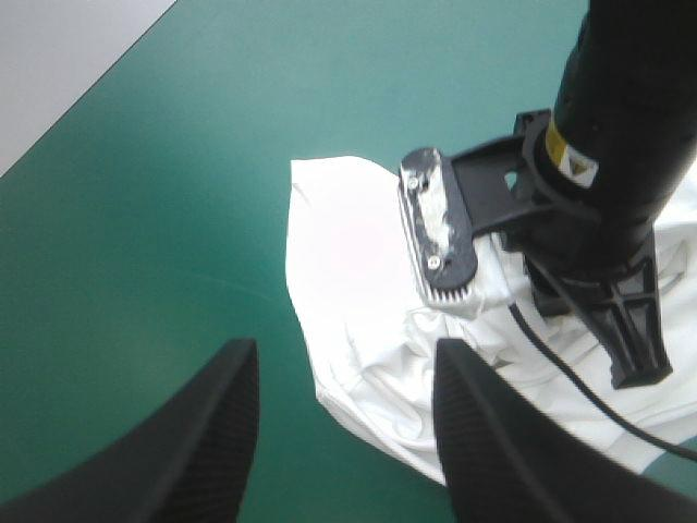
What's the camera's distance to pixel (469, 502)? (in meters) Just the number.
0.092
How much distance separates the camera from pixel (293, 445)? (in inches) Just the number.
15.7
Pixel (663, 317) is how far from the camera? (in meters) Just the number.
0.343
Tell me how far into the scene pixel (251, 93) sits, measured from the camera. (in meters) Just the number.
0.498
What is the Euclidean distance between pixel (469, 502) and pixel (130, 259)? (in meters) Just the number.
0.453
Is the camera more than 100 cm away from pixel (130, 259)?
no
